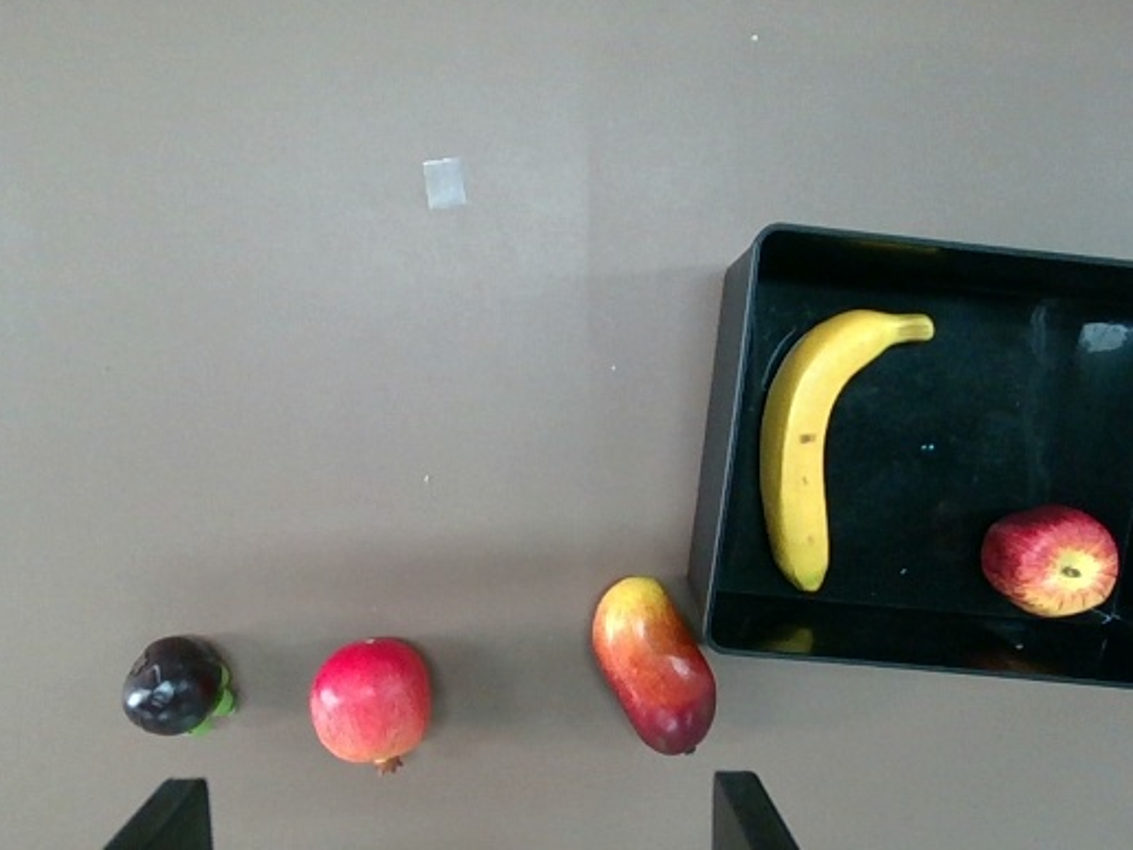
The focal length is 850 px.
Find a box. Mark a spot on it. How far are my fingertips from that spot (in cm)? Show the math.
Where the fingertips would meet: pixel (467, 794), depth ≈ 16.4 cm
Box: pixel (1063, 385), depth ≈ 56.6 cm
Forward = object depth − fingertip depth = 56.6 − 16.4 = 40.2 cm
Right of the fingertips ≈ 37.5 cm
Down from the fingertips ≈ -12.1 cm
Straight-line distance = √(forward² + right² + down²) = √(40.2² + 37.5² + (-12.1)²) = 56.3 cm
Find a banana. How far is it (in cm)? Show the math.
Location: (848, 341)
Edges: (771, 539), (873, 311)
Size in the image = √((873 − 771)² + (539 − 311)²) = 250 px
True size ≈ 15.7 cm
Depth = focal length × true size / size in the image = 850 × 15.7 / 250 = 53.4 cm
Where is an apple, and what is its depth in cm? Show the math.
Location: (1048, 556)
Edges: (1050, 506), (1050, 616)
Size in the image = 616 − 506 = 110 px
True size ≈ 7.0 cm
Depth = focal length × true size / size in the image = 850 × 7.0 / 110 = 54.1 cm
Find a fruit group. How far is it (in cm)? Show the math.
Location: (653, 662)
Edges: (612, 587), (696, 744)
Size in the image = √((696 − 612)² + (744 − 587)²) = 178 px
True size ≈ 11.2 cm
Depth = focal length × true size / size in the image = 850 × 11.2 / 178 = 53.5 cm
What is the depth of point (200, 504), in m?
0.570
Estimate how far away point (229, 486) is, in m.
0.568
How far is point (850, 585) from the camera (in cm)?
58.4
